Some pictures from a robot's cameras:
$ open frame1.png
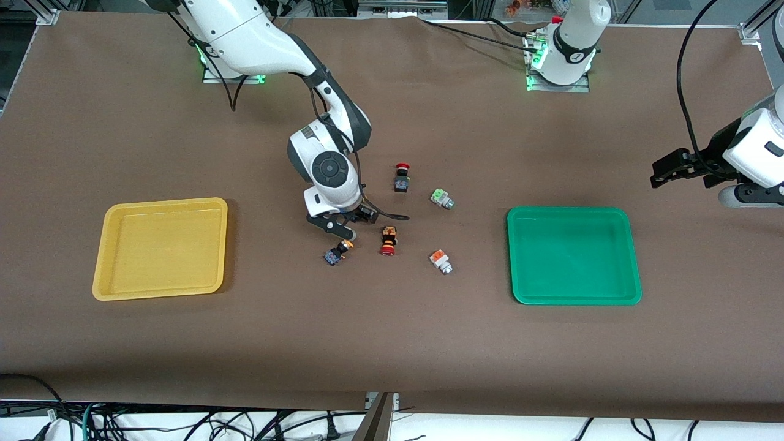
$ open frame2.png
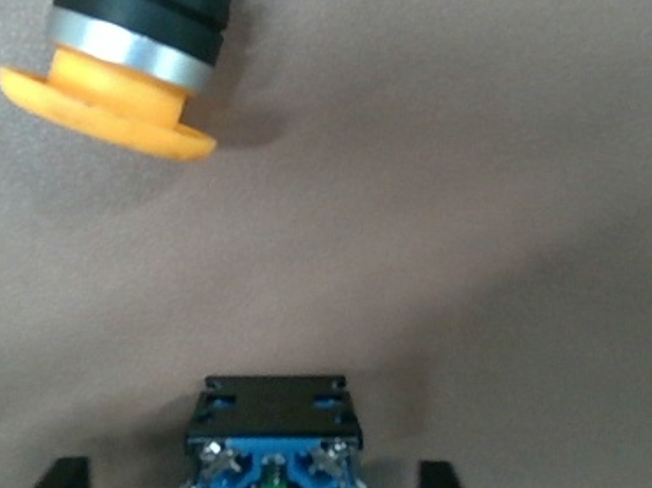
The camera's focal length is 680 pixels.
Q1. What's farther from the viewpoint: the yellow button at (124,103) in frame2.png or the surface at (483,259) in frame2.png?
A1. surface at (483,259) in frame2.png

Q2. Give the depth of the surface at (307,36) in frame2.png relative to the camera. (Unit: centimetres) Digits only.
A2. 13.9

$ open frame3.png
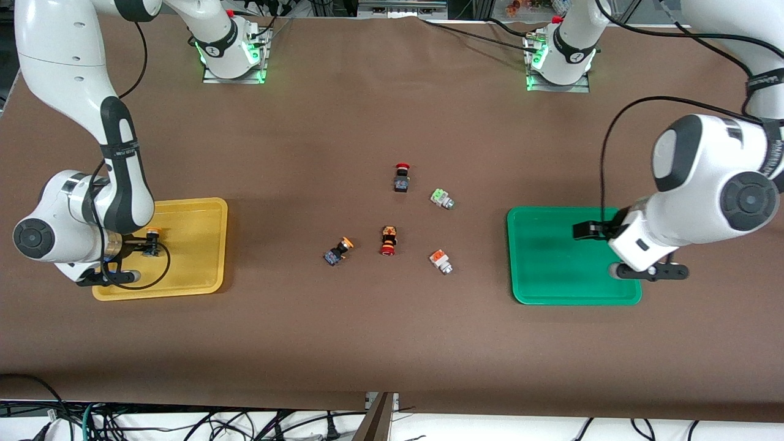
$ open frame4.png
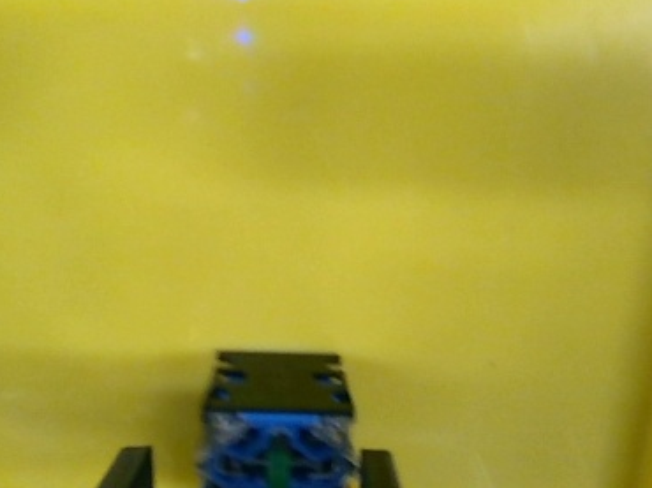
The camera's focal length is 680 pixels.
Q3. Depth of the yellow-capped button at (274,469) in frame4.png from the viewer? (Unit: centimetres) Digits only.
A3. 15.7

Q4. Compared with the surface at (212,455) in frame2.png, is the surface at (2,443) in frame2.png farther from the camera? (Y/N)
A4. Y

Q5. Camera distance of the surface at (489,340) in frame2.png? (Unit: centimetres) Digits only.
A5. 15.5

